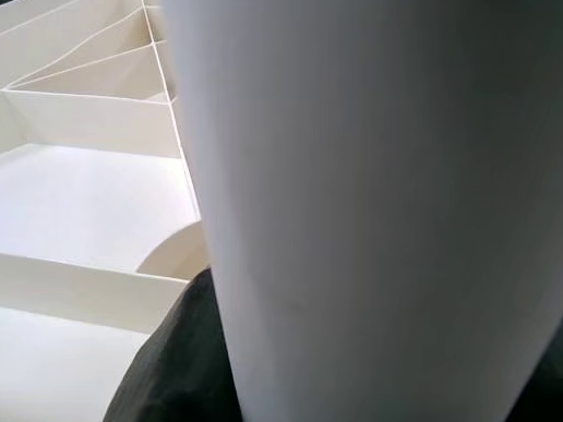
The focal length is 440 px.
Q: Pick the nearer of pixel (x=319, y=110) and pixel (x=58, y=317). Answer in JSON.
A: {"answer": "pixel (x=319, y=110)"}
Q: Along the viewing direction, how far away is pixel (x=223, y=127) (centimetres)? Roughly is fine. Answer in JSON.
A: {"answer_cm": 5}
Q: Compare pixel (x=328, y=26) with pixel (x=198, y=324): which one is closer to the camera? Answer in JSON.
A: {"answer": "pixel (x=328, y=26)"}
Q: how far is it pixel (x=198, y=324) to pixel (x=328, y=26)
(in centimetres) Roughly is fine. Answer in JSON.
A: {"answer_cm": 4}
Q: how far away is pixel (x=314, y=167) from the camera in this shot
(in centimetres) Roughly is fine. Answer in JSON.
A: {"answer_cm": 5}
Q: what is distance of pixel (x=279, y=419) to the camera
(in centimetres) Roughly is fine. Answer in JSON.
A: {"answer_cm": 6}
